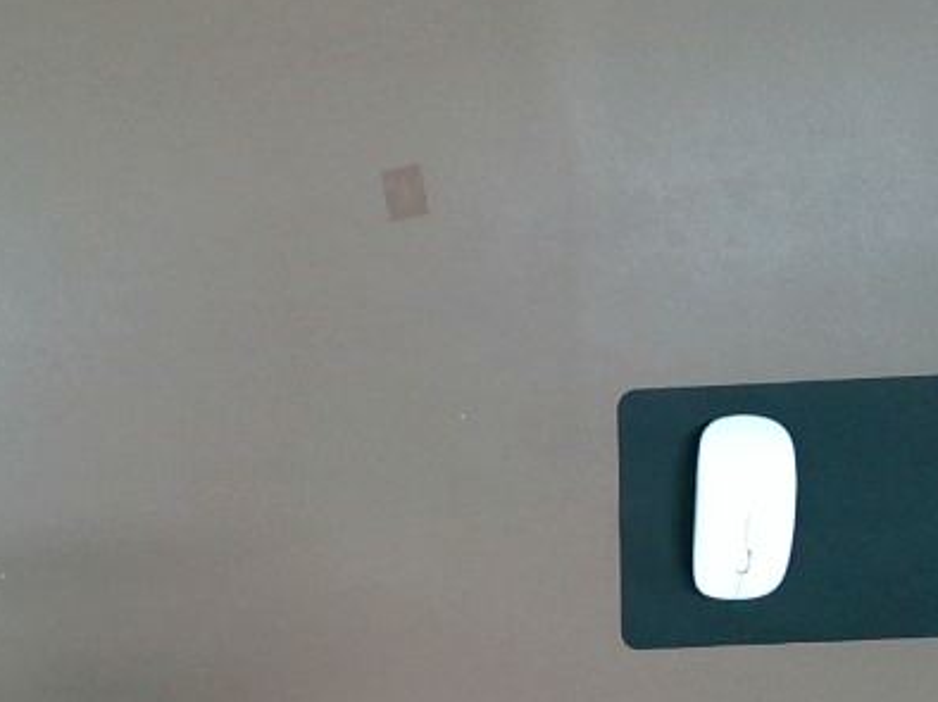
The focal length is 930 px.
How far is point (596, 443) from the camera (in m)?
0.56
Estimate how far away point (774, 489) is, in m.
0.55
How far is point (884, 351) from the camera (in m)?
0.55
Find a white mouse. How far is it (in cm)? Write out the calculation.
Pixel: (743, 469)
Edges: (741, 599), (749, 414)
Size in the image = sqrt((749 - 741)^2 + (599 - 414)^2) = 185 px
True size ≈ 11.2 cm
Depth = focal length * true size / size in the image = 930 * 11.2 / 185 = 56.3 cm
